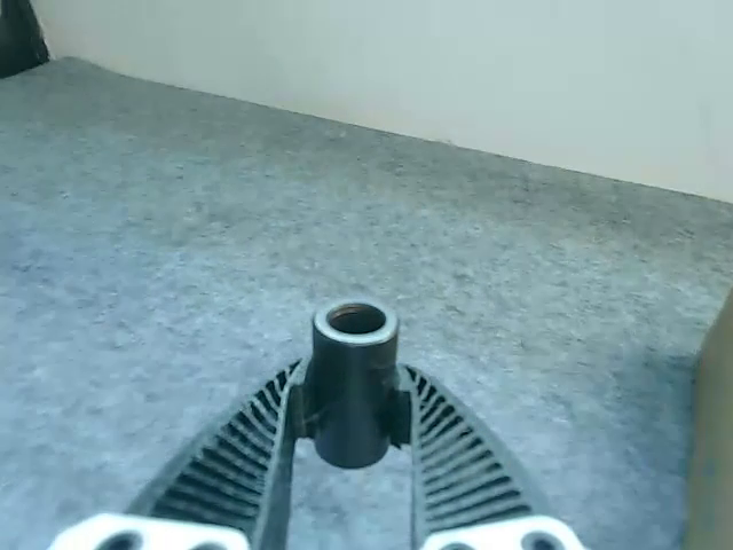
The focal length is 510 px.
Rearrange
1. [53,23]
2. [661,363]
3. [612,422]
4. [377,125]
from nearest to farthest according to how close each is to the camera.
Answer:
1. [612,422]
2. [661,363]
3. [377,125]
4. [53,23]

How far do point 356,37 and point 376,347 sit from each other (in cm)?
41.3

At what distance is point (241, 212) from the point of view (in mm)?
379

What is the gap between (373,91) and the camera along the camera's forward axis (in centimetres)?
47.5

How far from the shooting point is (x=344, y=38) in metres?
0.459

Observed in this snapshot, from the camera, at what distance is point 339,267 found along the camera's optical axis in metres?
0.330

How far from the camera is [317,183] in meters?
0.412

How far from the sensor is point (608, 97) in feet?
1.279

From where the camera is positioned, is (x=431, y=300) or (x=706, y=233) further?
(x=706, y=233)

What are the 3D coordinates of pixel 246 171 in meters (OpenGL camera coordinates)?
(-0.110, 0.086, -0.428)

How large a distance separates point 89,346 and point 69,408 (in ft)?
0.132

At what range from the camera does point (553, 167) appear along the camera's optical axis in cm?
43.4

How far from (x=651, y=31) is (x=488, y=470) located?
1.217ft

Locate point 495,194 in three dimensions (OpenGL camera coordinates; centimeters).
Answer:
(9.0, 6.3, -40.2)

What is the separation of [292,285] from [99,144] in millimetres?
277

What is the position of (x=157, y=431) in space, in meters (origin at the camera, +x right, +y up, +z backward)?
(-0.102, -0.071, -0.237)

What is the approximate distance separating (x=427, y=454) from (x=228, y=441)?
1.40 inches

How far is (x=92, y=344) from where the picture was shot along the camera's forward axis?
278mm

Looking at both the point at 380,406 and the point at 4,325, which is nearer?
the point at 380,406

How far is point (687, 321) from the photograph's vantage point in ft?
0.966

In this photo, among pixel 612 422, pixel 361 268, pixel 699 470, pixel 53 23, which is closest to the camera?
pixel 699 470

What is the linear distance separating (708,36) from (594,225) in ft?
0.462
